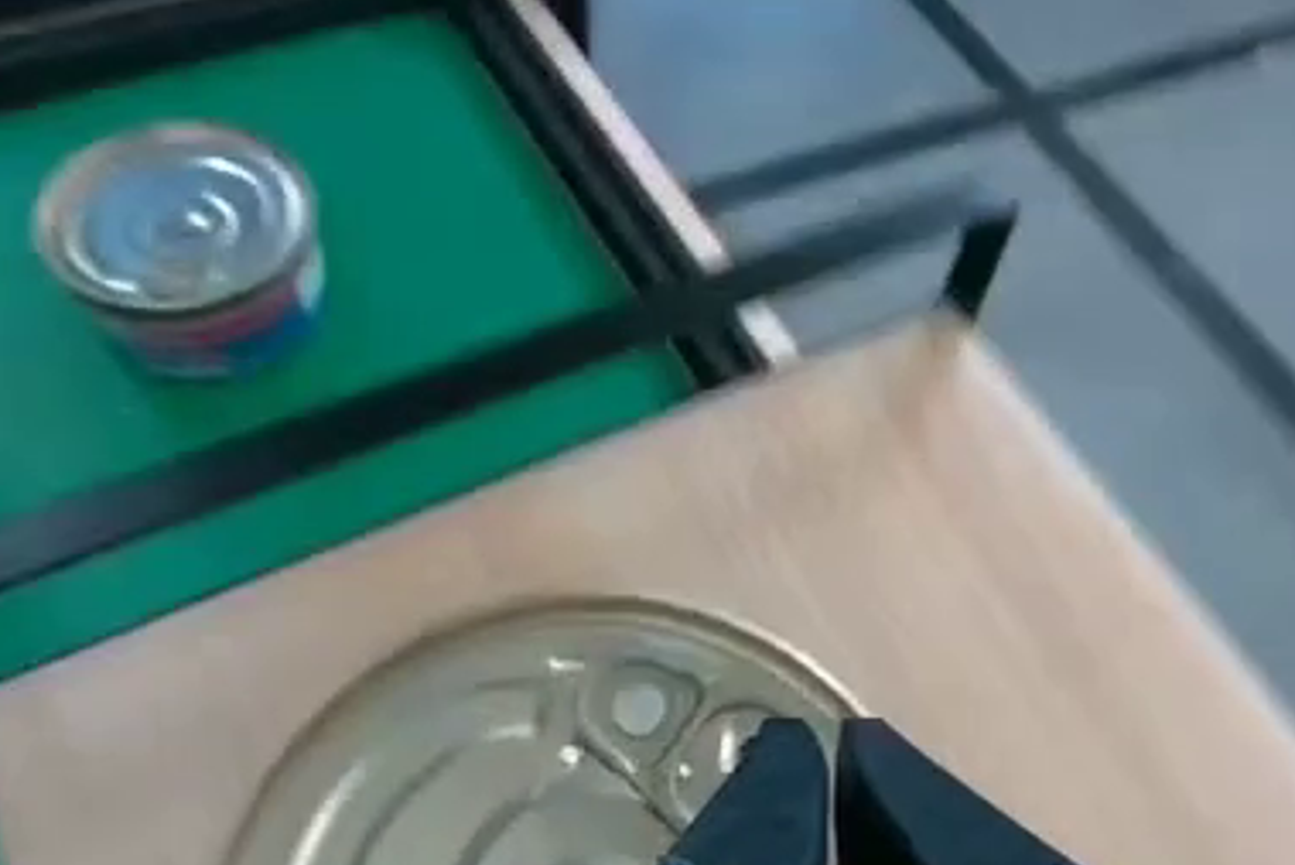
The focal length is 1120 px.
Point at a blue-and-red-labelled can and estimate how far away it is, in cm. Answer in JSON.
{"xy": [175, 213], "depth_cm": 36.7}
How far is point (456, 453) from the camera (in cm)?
38.2
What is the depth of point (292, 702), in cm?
17.8
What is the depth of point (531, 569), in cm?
19.4
